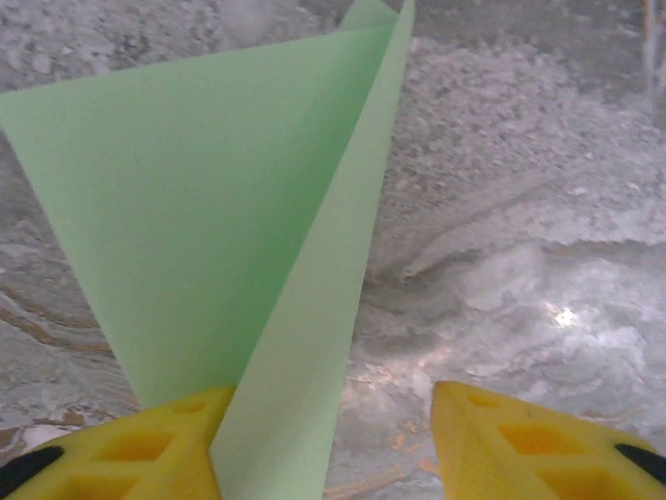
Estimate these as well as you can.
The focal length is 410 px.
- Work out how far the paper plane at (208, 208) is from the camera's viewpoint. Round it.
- about 10 cm
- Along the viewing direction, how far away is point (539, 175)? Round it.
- about 11 cm
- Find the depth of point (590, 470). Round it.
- about 6 cm
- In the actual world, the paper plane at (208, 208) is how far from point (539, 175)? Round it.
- about 9 cm
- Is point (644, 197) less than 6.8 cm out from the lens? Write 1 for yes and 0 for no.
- 0
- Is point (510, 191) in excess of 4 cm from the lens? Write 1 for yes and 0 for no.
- 1
